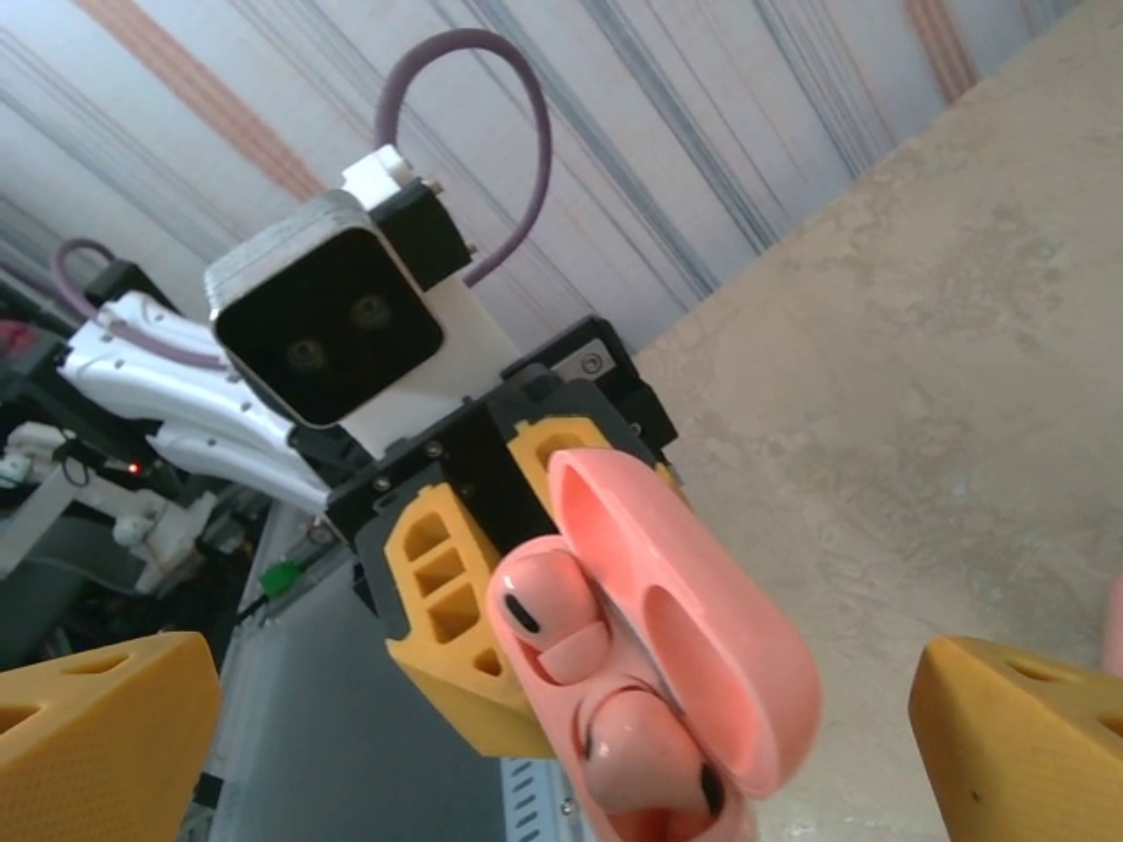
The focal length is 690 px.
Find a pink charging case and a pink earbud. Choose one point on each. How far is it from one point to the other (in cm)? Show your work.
Pink charging case: at (699, 639), depth ~ 9.3 cm
Pink earbud: at (644, 763), depth ~ 9.0 cm
Difference in the image plane ~ 1.7 cm
Depth difference = 9.3 - 9.0 = 0.3 cm
Straight-line distance = sqrt(difference in the image plane**2 + depth difference**2) = sqrt(1.7**2 + 0.3**2) = 1.7 cm
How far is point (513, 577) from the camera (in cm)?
10.9
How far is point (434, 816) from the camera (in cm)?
49.2
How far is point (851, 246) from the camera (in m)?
0.571
